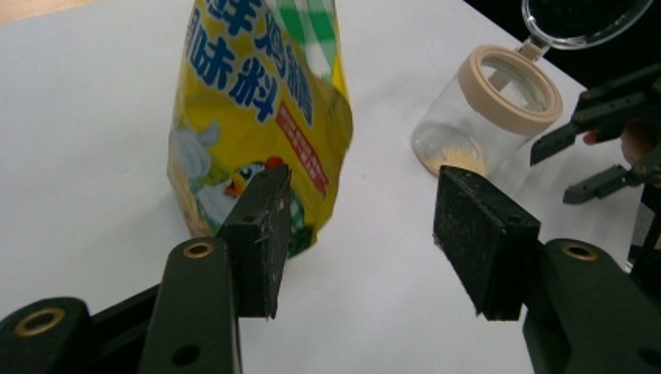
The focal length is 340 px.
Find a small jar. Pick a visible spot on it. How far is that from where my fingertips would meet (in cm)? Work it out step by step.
Where the fingertips would meet: pixel (360, 193), depth ≈ 11.2 cm
Small jar: pixel (496, 105), depth ≈ 23.2 cm
Forward = object depth − fingertip depth = 23.2 − 11.2 = 12.0 cm
Right of the fingertips ≈ 10.4 cm
Down from the fingertips ≈ -5.9 cm
Total distance = √(forward² + right² + down²) = √(12.0² + 10.4² + (-5.9)²) = 16.9 cm
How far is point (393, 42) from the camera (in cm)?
39.5
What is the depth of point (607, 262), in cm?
6.4
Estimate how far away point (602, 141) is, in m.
0.300
